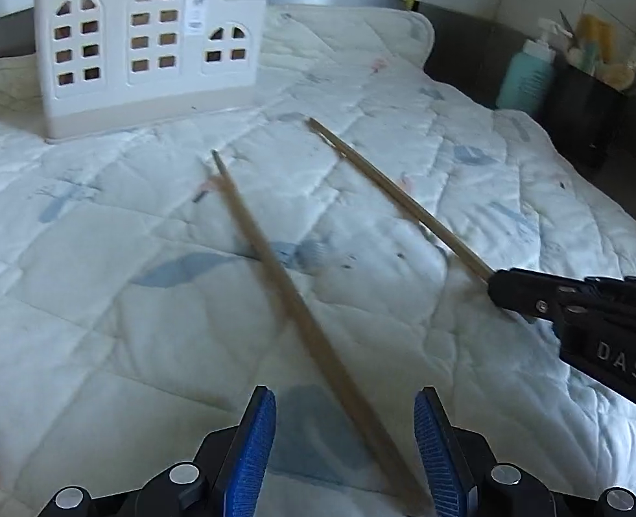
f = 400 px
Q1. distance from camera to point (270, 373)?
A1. ~14.6 cm

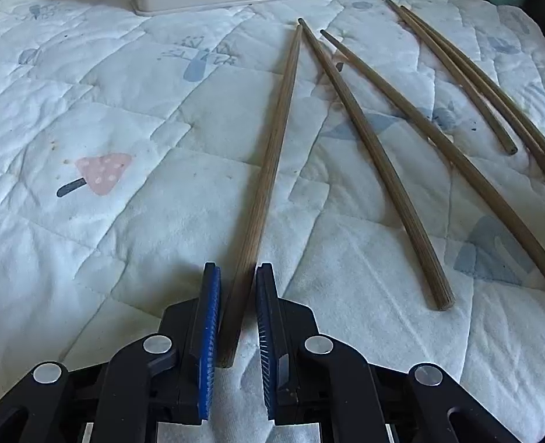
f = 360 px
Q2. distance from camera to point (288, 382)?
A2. ~7.5 cm

